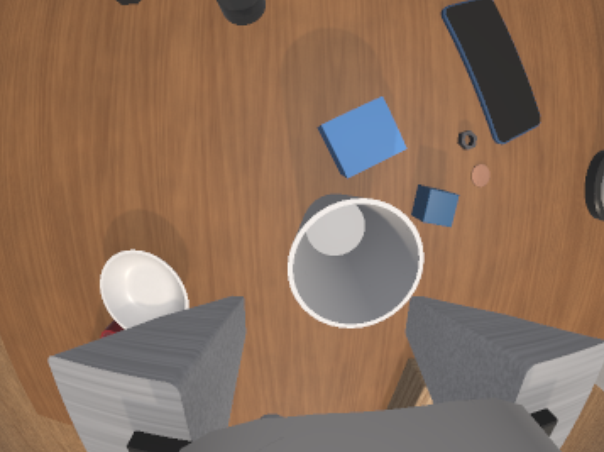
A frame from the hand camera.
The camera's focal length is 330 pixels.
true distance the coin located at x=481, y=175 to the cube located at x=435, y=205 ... 3 inches
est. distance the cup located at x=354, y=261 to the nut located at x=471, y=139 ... 6 inches
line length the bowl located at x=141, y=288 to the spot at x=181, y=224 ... 3 inches
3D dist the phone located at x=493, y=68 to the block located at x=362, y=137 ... 6 inches
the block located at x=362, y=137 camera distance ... 9 inches
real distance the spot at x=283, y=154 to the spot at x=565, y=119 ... 12 inches
